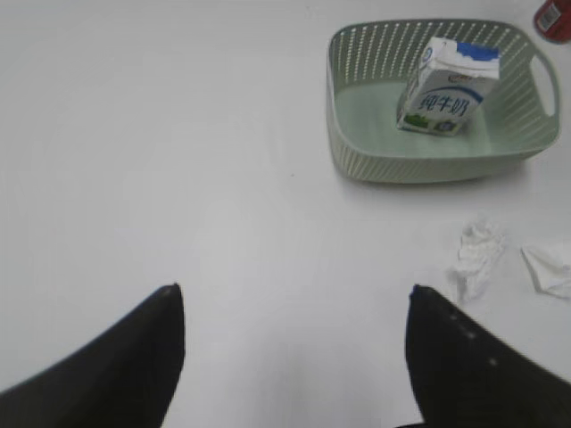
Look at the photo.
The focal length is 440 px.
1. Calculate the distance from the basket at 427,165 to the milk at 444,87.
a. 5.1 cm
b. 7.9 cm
b. 7.9 cm
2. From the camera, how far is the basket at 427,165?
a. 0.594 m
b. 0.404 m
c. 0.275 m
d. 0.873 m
b. 0.404 m
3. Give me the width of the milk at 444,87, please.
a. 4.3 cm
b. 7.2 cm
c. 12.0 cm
b. 7.2 cm
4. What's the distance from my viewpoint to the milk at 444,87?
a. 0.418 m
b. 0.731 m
a. 0.418 m
